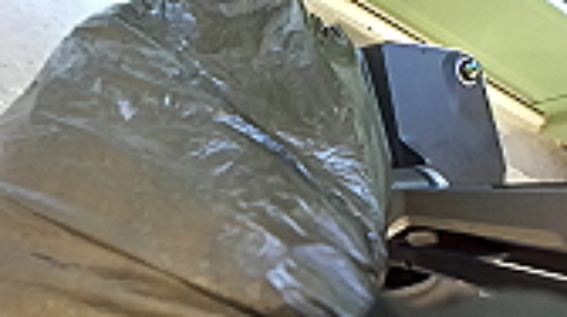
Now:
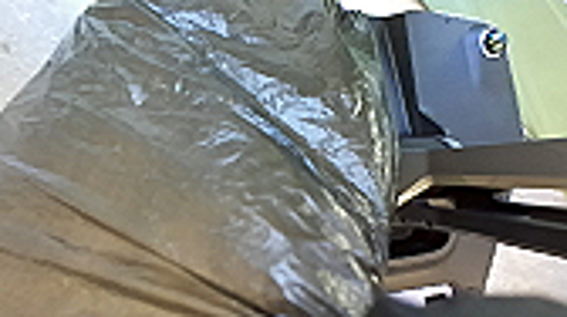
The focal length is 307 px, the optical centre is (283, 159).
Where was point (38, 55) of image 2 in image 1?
[16, 87]
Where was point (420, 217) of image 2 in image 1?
[399, 257]
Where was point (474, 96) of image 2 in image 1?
[453, 123]
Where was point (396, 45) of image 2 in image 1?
[376, 76]
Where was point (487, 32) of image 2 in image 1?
[462, 60]
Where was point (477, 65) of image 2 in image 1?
[455, 93]
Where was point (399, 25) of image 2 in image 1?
[378, 55]
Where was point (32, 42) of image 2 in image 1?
[9, 73]
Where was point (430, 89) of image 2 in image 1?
[410, 117]
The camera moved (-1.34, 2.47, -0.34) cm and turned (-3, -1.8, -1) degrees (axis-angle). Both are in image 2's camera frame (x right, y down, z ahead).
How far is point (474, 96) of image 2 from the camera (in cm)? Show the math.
Match in image 1: (453, 123)
Lens distortion: small
Without the rotation = (453, 123) rotated by (3, 1.8, 1) degrees = (468, 109)
Parallax in y = 109 − 96 = 13 px
Pixels from centre = 109 − 159 = -50 px
Depth = (focal length × move down − pixels from centre × move ahead) ÷ parallax = (307 × 2.47 − (-50) × (-0.34)) ÷ 13 = (758.29 − 17) ÷ 13 = 741.29 ÷ 13 = 57.0 cm
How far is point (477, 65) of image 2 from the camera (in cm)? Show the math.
Match in image 1: (455, 93)
Lens distortion: small
Without the rotation = (455, 93) rotated by (3, 1.8, 1) degrees = (472, 78)
Parallax in y = 78 − 65 = 13 px
Pixels from centre = 78 − 159 = -81 px
Depth = (focal length × move down − pixels from centre × move ahead) ÷ parallax = (307 × 2.47 − (-81) × (-0.34)) ÷ 13 = (758.29 − 27.54) ÷ 13 = 730.75 ÷ 13 = 56.2 cm
